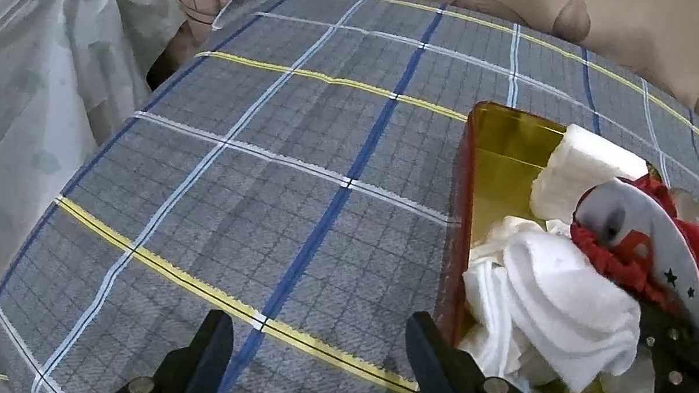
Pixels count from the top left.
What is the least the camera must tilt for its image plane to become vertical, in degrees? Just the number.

53

